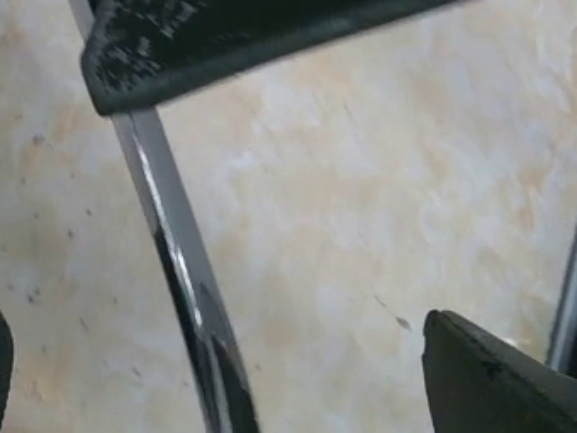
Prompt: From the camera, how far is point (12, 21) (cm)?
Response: Point (12, 21) sits about 23.7 cm away.

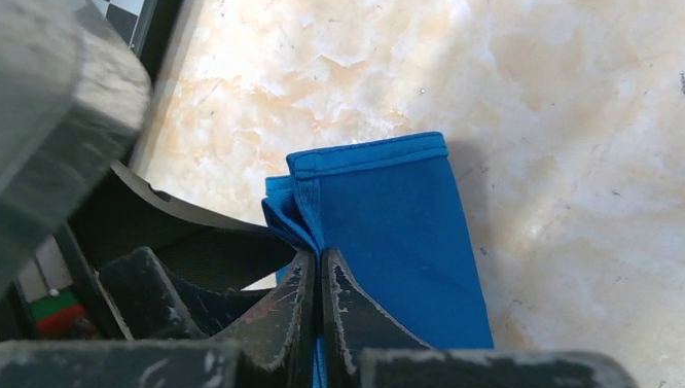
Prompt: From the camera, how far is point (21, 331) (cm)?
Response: Point (21, 331) sits about 7.1 cm away.

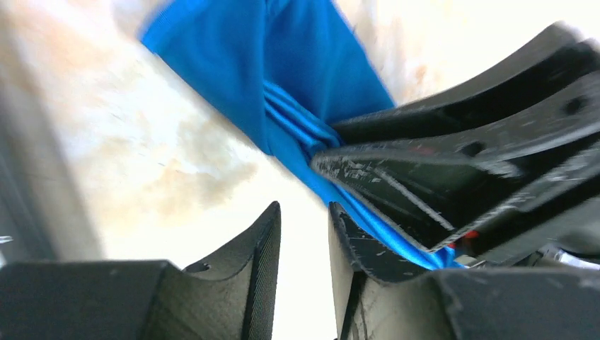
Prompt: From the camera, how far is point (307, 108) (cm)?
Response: Point (307, 108) sits about 17.5 cm away.

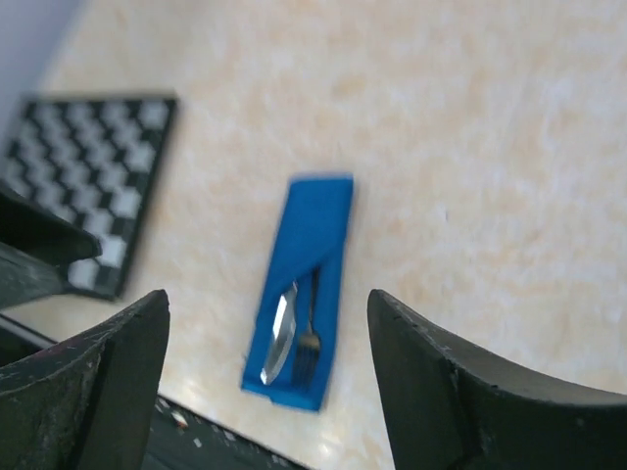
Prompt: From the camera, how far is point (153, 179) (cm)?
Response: Point (153, 179) sits about 58.6 cm away.

